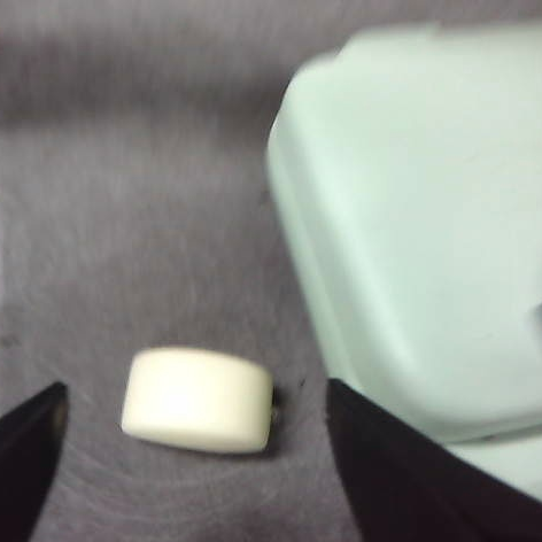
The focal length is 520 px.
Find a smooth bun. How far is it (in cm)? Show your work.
Position in the image: (198, 401)
Endpoints: (195, 450), (211, 350)
Span in the image = √((211 − 195)² + (450 − 350)²) = 101 px
Physical span ≈ 4.3 cm
Distance from the camera = focal length × physical span / span in the image = 520 × 4.3 / 101 = 22.1 cm
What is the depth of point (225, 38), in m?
0.356
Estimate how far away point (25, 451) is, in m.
0.097
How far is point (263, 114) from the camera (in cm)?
32.4
